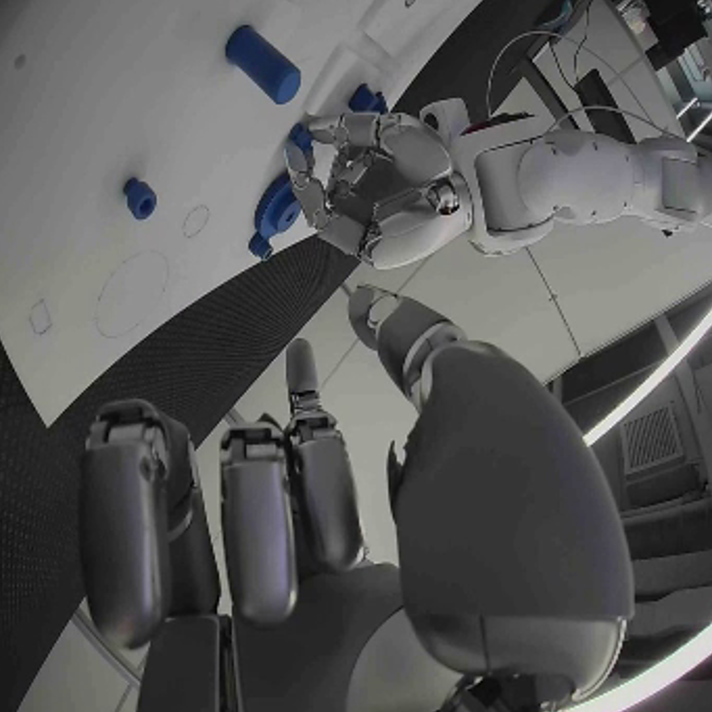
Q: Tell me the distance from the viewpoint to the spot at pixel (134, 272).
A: I'd say 0.166m.
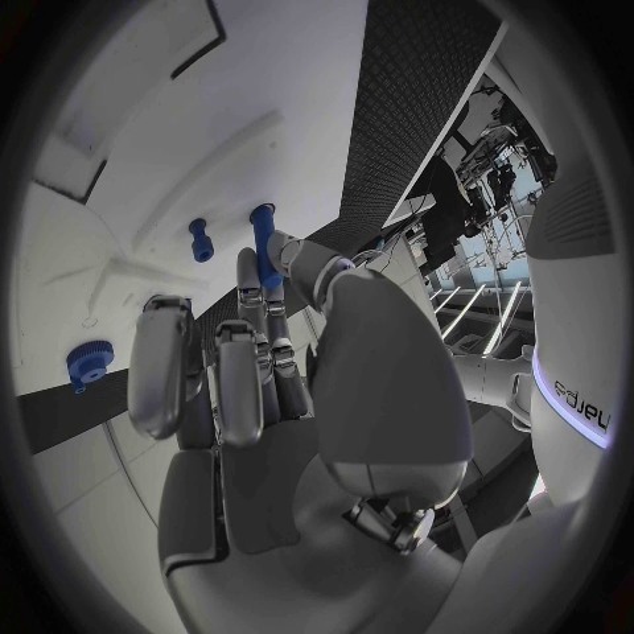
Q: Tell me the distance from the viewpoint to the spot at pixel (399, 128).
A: I'd say 0.120m.
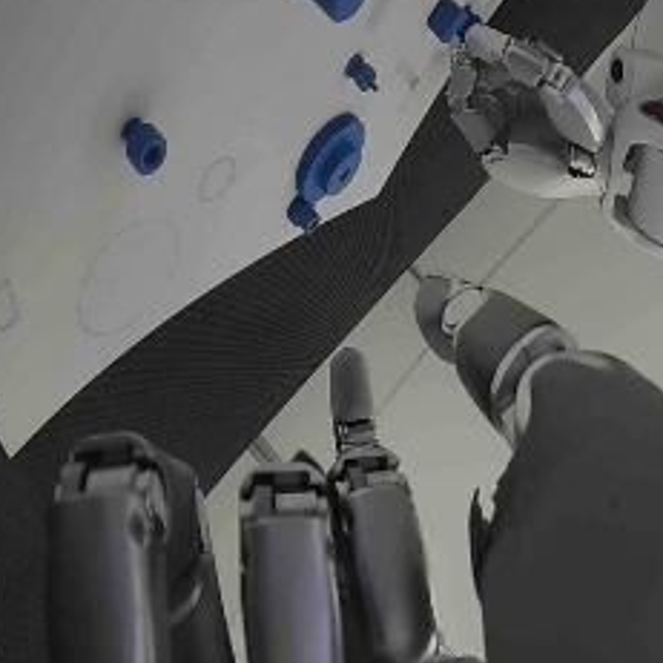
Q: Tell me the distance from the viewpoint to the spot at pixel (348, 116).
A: I'd say 0.281m.
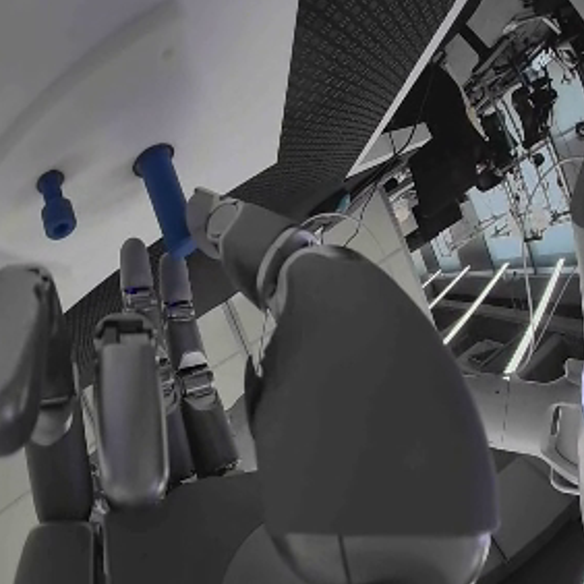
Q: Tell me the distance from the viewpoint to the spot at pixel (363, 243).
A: I'd say 1.337m.
